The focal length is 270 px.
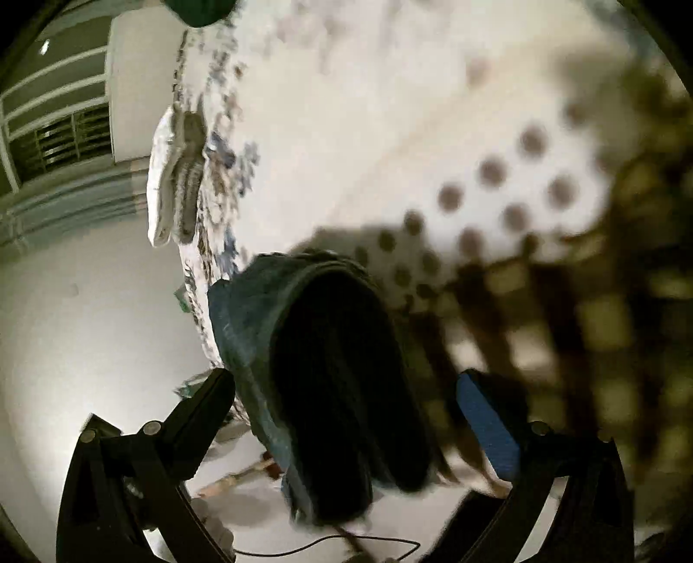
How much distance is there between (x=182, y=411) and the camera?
0.071m

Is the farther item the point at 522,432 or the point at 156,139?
the point at 156,139

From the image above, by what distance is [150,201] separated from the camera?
0.440 meters

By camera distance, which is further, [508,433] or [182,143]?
[182,143]

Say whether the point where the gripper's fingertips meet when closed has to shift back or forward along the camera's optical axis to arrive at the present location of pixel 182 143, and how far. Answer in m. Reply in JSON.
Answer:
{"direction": "forward", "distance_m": 0.271}

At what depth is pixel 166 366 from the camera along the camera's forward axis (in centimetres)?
191.4

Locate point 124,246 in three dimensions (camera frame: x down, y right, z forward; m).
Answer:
(-0.456, -2.118, 1.872)

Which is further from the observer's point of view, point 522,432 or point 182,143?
point 182,143

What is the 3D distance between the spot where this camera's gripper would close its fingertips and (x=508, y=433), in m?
0.084

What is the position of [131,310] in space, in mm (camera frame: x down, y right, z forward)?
(152, -1906, 1818)

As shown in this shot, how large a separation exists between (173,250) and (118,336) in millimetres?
991

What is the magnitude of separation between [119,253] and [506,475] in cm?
284.8

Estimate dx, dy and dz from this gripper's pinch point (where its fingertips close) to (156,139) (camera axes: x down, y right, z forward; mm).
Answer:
(-398, -444, 298)

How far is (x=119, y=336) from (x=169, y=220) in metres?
2.056

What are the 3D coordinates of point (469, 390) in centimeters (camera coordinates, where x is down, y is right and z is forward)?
(3.9, 5.0, 9.4)

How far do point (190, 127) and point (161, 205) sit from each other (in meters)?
0.180

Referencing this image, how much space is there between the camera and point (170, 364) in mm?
1939

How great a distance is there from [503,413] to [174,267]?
267.1 centimetres

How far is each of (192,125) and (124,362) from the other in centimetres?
225.1

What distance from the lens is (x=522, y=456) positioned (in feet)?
0.173

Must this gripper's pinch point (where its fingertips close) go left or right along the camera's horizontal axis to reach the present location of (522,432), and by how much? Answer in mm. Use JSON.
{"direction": "right", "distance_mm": 54}

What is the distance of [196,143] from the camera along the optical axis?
1.375ft

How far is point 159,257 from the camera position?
2.077 meters

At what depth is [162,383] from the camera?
1.841 metres

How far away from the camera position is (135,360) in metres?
1.745
